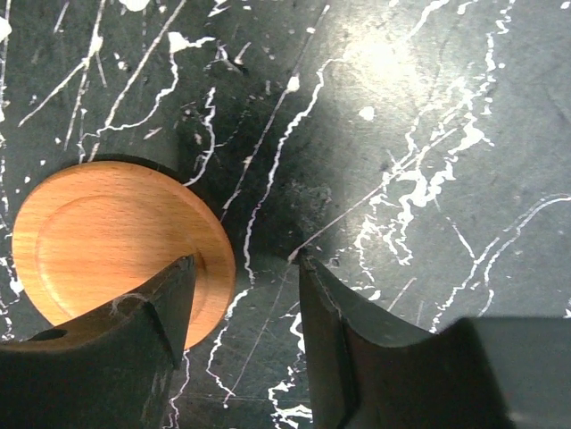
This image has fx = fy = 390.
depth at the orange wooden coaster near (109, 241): 14.6 centimetres
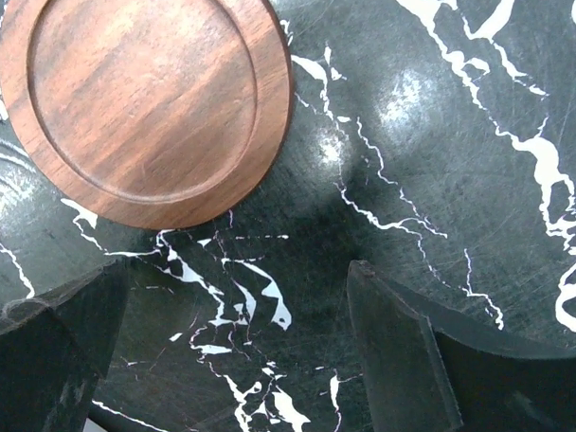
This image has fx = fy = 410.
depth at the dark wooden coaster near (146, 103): 12.4 centimetres
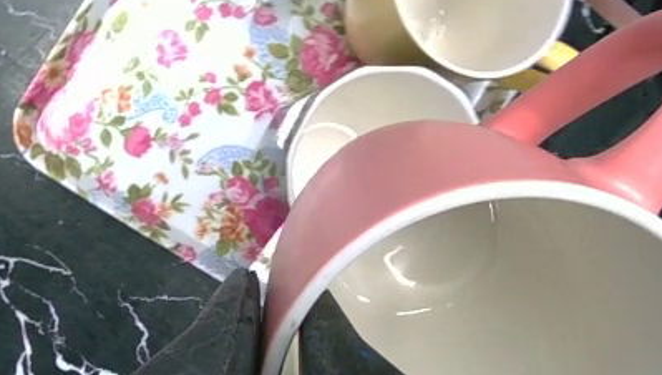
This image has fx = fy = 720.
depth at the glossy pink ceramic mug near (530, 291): 17.4 centimetres
